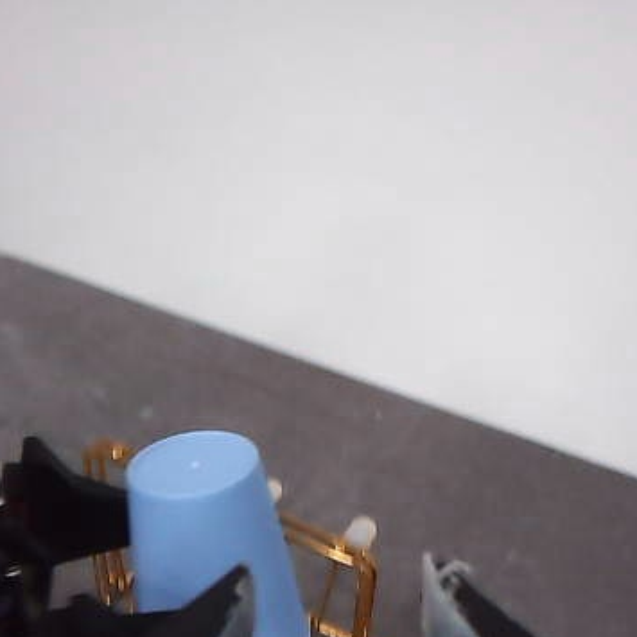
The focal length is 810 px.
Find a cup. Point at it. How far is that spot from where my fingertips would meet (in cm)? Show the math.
Where the fingertips would meet: pixel (352, 584), depth ≈ 13.4 cm
Cup: pixel (201, 510), depth ≈ 32.2 cm
Forward = object depth − fingertip depth = 32.2 − 13.4 = 18.8 cm
Right of the fingertips ≈ -6.0 cm
Down from the fingertips ≈ 0.7 cm
Total distance = √(forward² + right² + down²) = √(18.8² + (-6.0)² + 0.7²) = 19.7 cm
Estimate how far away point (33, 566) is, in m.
0.366
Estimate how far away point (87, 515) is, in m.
0.396
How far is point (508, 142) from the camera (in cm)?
75.5
